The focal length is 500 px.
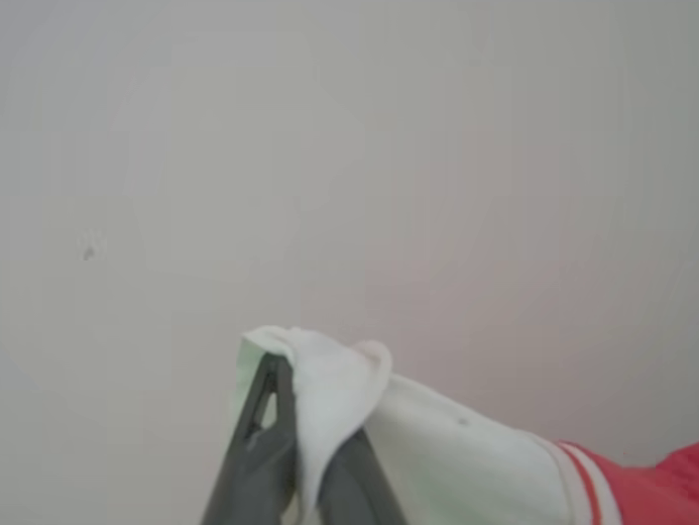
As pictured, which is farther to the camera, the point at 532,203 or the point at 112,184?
the point at 532,203

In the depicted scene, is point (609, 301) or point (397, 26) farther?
point (609, 301)

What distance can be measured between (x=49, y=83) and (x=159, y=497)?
27.9 cm

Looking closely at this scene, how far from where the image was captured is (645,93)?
1.028ft

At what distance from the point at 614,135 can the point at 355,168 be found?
6.29 inches

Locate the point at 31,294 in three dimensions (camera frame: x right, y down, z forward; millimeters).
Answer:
(-186, 18, 272)

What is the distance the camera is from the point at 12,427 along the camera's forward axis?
29.6 centimetres

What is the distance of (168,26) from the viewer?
11.08 inches

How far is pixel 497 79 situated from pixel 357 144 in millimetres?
87

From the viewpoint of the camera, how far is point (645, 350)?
0.366 m

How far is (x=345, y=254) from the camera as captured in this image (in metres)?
0.303

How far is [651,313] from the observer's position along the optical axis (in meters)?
0.358

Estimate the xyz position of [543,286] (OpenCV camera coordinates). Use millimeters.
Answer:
(125, 16, 335)

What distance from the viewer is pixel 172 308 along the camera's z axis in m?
0.290

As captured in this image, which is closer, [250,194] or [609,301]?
[250,194]

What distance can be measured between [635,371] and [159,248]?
0.338m

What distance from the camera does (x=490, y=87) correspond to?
0.294 metres

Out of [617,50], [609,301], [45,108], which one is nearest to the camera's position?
[45,108]

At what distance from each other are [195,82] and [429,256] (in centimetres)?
17.0

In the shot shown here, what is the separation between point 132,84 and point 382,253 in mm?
174

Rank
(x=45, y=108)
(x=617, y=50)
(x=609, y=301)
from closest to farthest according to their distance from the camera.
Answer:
(x=45, y=108) < (x=617, y=50) < (x=609, y=301)

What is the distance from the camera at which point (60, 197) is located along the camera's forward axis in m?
0.261

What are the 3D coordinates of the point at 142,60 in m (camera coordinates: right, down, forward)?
(-0.117, -0.115, 0.274)
